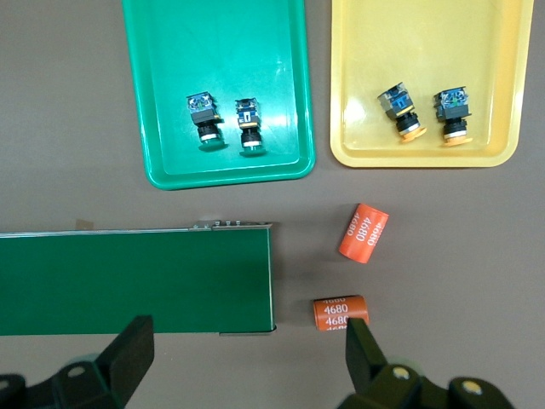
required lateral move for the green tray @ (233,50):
Left
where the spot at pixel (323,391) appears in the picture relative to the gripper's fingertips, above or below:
Below
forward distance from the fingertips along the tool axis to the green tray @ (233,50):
14 inches
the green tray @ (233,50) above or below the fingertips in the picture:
Above
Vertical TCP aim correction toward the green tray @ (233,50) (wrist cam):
Up
